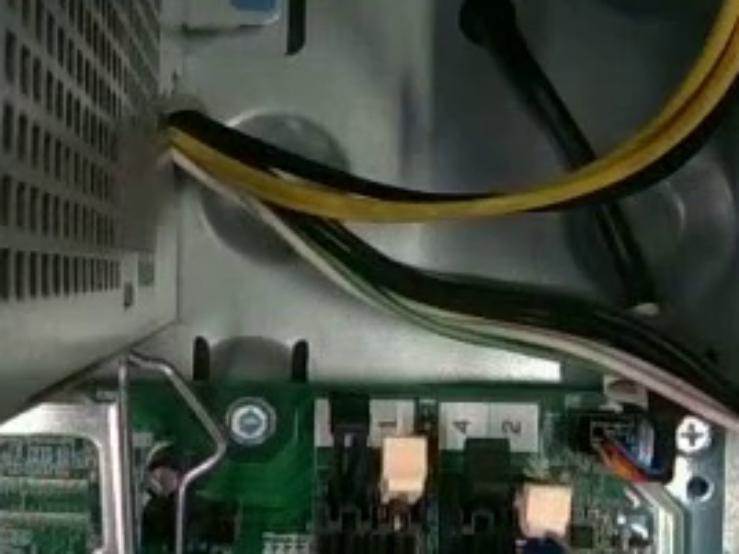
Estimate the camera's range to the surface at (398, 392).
Roughly 18.7 centimeters.
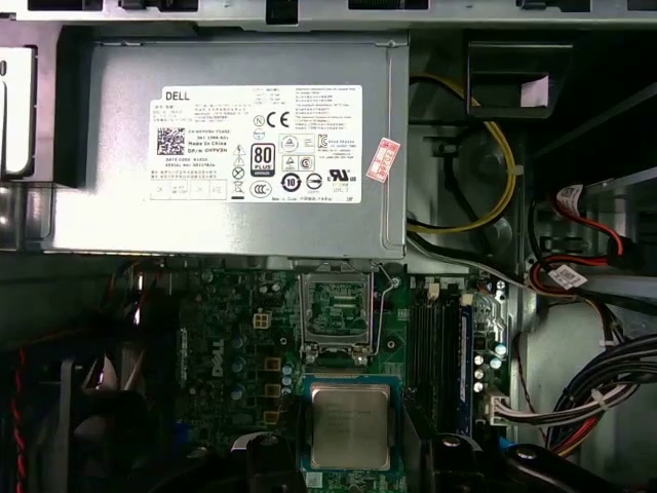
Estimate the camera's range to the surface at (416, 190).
Roughly 29.5 centimeters.
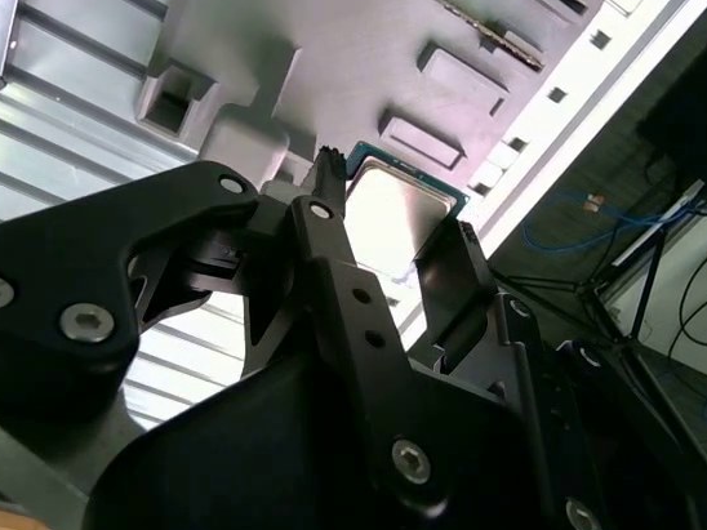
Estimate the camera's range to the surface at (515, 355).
Roughly 10.0 centimeters.
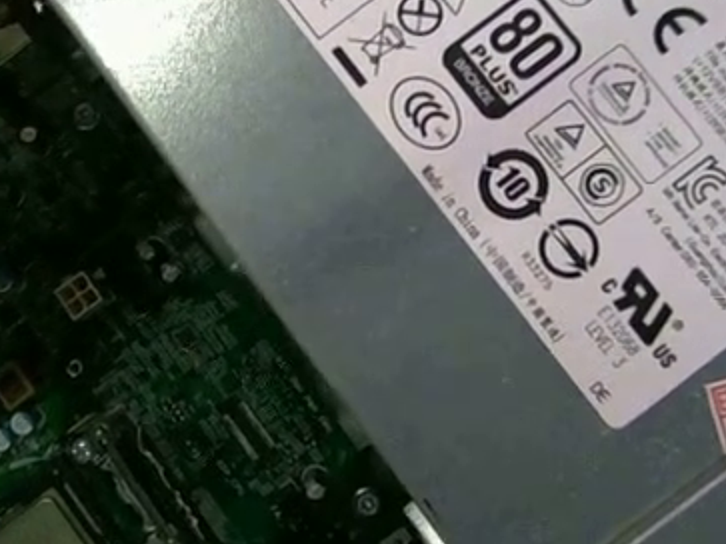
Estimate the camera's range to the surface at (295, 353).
Roughly 22.0 centimeters.
